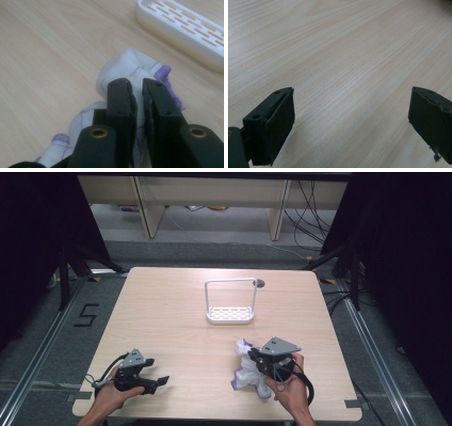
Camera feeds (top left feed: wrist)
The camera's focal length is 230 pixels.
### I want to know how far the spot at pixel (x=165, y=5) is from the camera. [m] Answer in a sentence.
It's 0.323 m away.

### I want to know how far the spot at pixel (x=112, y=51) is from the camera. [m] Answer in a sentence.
It's 0.277 m away.

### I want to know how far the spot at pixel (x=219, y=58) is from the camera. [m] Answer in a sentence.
It's 0.255 m away.

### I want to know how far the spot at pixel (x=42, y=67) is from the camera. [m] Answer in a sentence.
It's 0.255 m away.

